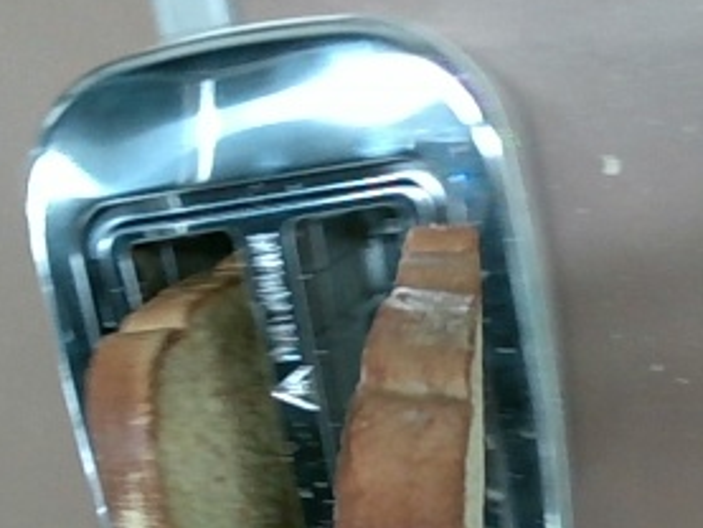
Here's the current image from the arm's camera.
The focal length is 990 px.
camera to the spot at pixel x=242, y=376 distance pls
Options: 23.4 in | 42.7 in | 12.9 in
12.9 in
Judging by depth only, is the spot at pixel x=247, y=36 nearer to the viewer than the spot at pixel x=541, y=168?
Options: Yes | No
Yes
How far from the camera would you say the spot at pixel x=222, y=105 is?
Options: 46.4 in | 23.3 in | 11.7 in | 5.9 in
11.7 in
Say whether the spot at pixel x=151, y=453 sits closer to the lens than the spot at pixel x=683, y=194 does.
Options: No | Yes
Yes
